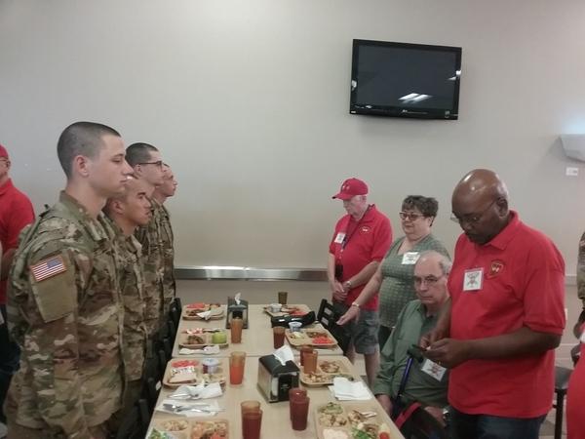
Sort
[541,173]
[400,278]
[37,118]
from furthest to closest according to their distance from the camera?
[541,173] → [37,118] → [400,278]

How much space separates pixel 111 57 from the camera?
3.79 meters

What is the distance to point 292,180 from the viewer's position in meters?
4.06

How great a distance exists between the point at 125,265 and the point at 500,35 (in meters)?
4.01

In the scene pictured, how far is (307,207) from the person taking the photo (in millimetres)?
4102

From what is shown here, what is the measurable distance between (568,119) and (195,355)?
13.7 ft

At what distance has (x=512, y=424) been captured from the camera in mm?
1750

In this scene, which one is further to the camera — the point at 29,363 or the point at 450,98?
the point at 450,98

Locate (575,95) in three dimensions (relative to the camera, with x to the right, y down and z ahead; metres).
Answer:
(2.79, -1.22, 4.41)

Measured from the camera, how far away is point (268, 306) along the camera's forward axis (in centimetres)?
329

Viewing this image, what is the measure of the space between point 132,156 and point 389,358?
205cm

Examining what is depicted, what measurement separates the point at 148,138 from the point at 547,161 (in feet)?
12.4

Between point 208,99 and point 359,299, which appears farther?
point 208,99

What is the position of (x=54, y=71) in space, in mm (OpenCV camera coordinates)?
(-1986, -1231, 3740)

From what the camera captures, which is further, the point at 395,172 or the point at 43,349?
the point at 395,172

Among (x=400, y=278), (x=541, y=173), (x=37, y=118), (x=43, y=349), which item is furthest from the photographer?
(x=541, y=173)

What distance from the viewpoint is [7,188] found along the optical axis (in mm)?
2998

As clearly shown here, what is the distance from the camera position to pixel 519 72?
4305 mm

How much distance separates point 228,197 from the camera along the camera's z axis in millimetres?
3996

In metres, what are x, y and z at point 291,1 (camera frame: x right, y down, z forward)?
(-0.01, -1.90, 3.92)

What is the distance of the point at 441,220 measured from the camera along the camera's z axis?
170 inches

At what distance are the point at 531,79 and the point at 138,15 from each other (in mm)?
3661

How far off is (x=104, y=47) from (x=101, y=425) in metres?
3.10
